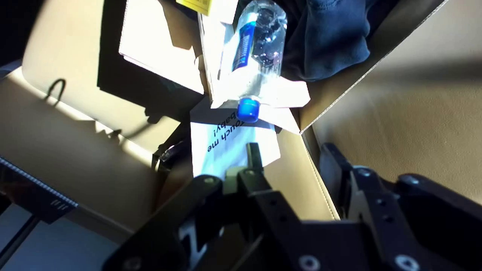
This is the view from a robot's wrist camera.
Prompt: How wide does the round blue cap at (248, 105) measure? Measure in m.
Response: 0.03

